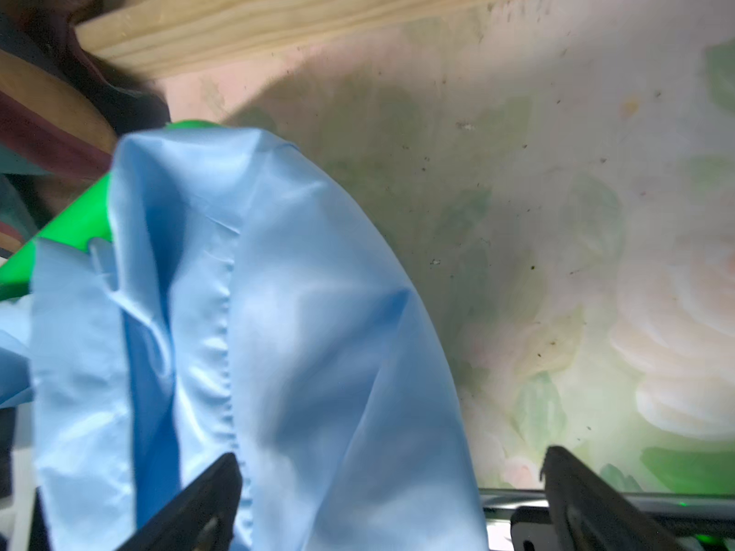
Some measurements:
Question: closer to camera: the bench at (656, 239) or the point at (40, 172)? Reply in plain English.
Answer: Out of the bench at (656, 239) and the point at (40, 172), closest to the camera is the bench at (656, 239).

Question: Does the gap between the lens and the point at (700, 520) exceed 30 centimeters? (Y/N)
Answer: N

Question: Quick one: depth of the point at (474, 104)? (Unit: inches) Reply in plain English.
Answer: The point at (474, 104) appears at a camera distance of 7.3 inches.

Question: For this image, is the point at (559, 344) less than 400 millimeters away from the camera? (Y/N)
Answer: Y

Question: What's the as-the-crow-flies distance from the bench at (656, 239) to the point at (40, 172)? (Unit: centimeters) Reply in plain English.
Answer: As the crow flies, the bench at (656, 239) to the point at (40, 172) is 43.1 centimeters.

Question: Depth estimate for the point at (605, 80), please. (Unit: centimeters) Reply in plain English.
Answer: The depth of the point at (605, 80) is 15.8 centimeters.

